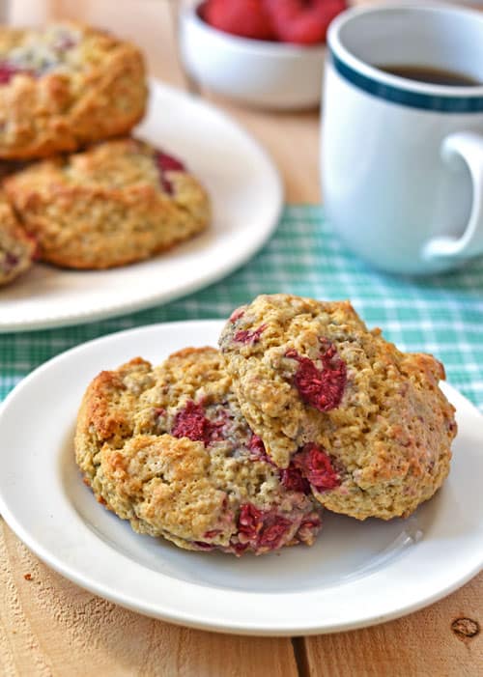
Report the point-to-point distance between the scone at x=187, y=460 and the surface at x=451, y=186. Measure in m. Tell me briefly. I get 0.202m.
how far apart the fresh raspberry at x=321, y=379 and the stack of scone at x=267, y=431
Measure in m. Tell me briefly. Somewhere around 0.021m.
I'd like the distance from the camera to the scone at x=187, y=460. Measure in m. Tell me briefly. About 0.396m.
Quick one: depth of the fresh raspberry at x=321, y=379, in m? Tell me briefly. 0.390m, roughly.
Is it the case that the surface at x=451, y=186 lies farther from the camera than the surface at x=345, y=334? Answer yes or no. Yes
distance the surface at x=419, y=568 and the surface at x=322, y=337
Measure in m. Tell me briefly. 0.071m
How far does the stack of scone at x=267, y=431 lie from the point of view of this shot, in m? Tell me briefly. It's 0.389m away.
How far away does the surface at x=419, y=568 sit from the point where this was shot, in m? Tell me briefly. Roughly 0.392m.
